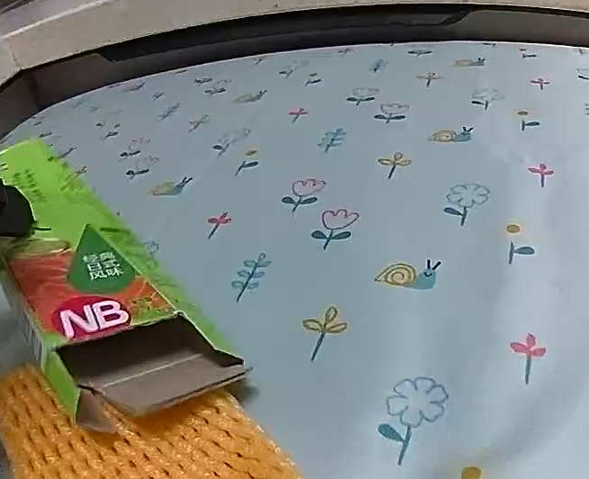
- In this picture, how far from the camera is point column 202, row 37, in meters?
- 0.415 m
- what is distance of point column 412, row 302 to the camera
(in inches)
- 6.8 in
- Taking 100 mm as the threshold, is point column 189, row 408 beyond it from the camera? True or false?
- True
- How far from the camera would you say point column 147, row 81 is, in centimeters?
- 43.3 cm
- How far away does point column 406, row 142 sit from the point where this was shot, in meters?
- 0.254 m
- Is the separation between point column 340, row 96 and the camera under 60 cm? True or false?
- True
